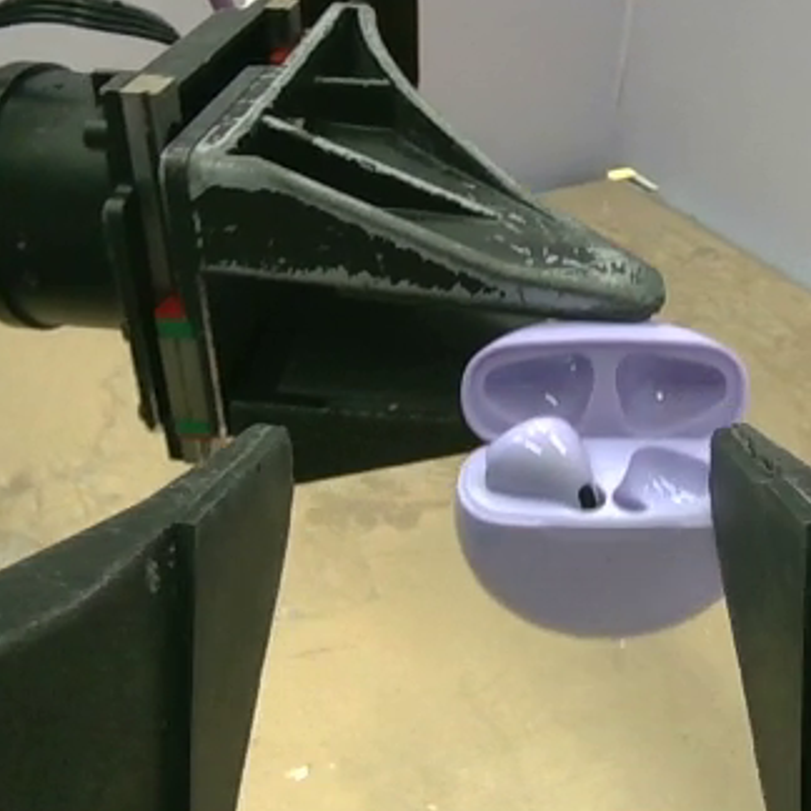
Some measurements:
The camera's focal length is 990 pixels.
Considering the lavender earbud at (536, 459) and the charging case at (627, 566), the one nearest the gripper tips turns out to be the lavender earbud.
